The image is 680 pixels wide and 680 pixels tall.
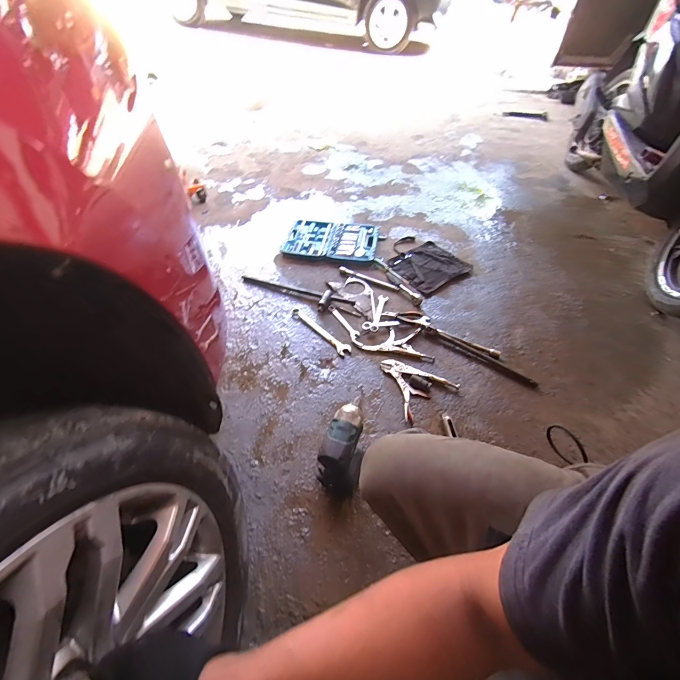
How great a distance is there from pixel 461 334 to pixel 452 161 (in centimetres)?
153.2

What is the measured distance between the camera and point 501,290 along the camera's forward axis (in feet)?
4.066

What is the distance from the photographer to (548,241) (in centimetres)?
147.6

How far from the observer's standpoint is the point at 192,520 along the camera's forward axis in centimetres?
40.7

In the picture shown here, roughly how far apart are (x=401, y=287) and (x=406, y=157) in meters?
1.354

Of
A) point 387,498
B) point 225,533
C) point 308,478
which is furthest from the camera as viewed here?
point 308,478

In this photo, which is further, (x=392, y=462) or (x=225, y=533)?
(x=225, y=533)

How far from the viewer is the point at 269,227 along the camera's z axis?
156.2 cm

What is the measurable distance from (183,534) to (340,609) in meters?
0.210

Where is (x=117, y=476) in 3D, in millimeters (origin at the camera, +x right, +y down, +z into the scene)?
(-200, 122, 296)

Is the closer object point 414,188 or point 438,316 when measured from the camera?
point 438,316

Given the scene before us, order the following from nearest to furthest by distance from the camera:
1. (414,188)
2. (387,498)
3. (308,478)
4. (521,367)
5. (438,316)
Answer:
(387,498) → (308,478) → (521,367) → (438,316) → (414,188)

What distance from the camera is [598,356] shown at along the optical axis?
3.343ft

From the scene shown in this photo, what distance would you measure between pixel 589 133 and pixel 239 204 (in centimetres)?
179.4

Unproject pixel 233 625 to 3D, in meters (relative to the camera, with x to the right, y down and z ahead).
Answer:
(-0.156, 0.417, 0.484)

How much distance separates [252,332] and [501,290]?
3.044 feet

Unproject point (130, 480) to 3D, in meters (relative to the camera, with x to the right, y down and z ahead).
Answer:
(-0.202, 0.135, 0.320)

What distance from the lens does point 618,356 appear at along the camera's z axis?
1017 millimetres

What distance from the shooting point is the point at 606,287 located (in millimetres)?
1254

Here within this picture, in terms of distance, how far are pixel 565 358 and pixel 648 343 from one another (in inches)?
11.95

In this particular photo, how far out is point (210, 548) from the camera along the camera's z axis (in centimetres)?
46.7

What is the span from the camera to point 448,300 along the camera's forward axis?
1.200 m

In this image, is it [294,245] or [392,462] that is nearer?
[392,462]
